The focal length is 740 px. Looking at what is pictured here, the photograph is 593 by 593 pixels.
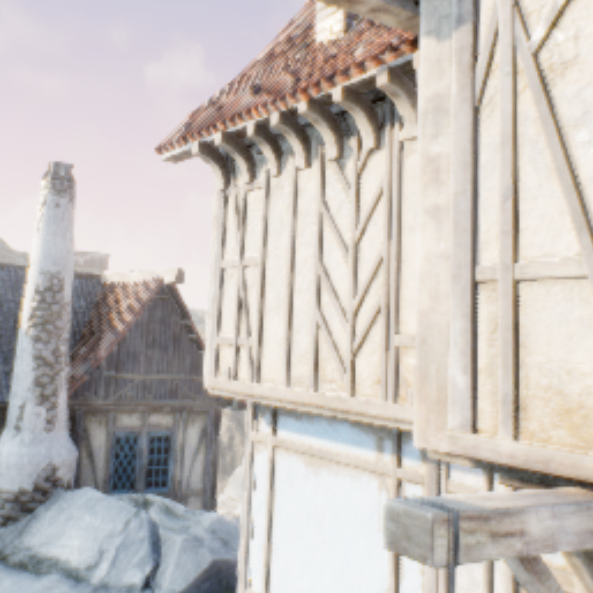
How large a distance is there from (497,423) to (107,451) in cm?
1315

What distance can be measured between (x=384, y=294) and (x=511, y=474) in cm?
257

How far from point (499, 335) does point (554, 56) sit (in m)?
1.54

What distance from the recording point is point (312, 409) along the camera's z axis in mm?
7505

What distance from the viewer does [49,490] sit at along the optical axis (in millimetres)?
14240

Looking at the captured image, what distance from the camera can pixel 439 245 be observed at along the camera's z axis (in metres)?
4.70

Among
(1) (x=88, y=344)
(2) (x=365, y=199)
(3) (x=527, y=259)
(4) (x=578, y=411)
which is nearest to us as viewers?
(4) (x=578, y=411)

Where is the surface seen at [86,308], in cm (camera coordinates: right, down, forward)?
(-525, 24, 1783)

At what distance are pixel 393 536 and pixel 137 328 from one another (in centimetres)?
1389

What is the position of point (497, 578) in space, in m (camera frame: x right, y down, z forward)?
(1.52, 2.18, 6.40)

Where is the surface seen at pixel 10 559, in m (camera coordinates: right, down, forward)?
(-5.20, 4.69, 13.21)

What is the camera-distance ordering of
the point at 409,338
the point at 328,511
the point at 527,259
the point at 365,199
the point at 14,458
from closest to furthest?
the point at 527,259 → the point at 409,338 → the point at 365,199 → the point at 328,511 → the point at 14,458

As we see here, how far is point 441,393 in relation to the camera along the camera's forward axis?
4.62 metres

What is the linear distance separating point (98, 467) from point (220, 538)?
4.21m

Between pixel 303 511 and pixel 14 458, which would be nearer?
pixel 303 511

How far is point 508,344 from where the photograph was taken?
13.9 feet

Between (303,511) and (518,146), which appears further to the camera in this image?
(303,511)

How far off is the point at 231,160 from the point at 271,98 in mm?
1605

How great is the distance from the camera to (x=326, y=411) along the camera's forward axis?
734 cm

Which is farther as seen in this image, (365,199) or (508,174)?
(365,199)

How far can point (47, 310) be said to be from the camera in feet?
47.8

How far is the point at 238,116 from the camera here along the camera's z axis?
7.96m

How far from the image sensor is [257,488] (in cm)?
907
